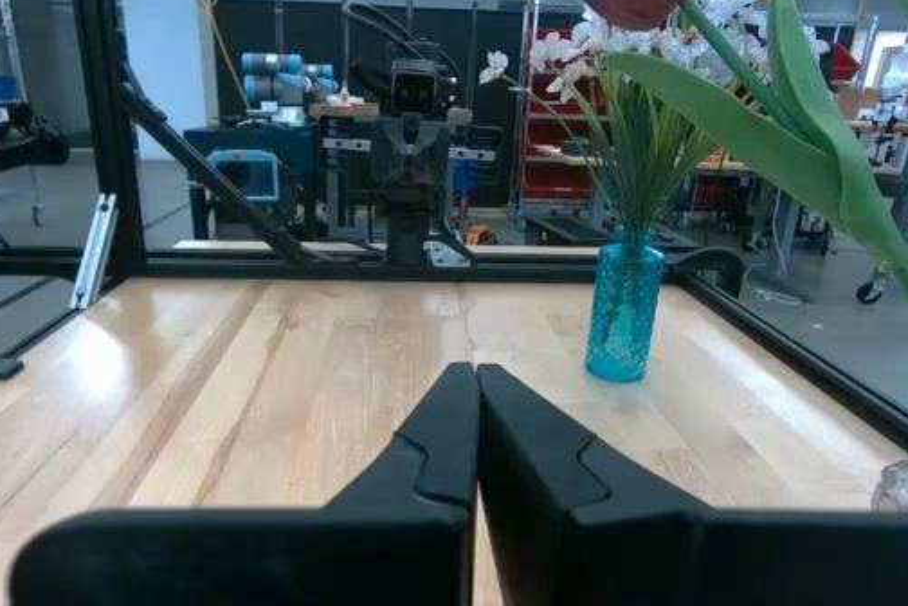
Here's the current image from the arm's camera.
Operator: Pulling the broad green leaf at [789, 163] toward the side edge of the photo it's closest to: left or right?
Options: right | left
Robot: right
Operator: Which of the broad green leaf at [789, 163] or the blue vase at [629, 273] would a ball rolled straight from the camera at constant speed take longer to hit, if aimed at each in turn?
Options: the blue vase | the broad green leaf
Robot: the blue vase
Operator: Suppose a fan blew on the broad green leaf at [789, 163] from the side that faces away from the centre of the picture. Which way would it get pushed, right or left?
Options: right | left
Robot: left
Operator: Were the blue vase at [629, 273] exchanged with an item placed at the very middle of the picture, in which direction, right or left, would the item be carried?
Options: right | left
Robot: right
